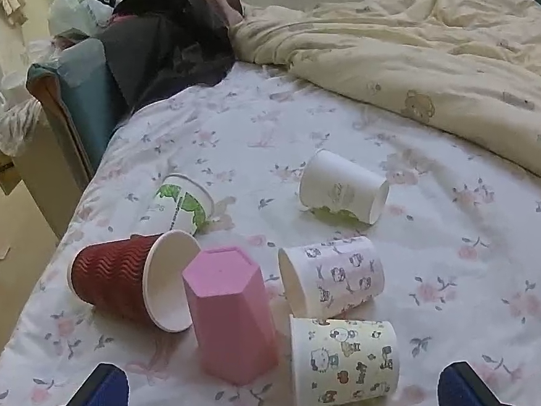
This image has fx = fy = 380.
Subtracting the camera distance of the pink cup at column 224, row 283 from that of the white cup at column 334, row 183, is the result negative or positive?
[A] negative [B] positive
[B]
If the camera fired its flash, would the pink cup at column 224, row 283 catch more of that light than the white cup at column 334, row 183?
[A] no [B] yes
[B]
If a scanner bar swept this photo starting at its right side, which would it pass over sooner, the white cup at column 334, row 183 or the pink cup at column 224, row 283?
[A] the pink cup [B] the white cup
[B]
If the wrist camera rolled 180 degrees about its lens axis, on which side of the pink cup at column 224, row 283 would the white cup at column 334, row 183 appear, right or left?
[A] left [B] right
[A]
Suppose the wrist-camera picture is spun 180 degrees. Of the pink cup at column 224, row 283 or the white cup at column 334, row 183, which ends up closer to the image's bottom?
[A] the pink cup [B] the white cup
[B]
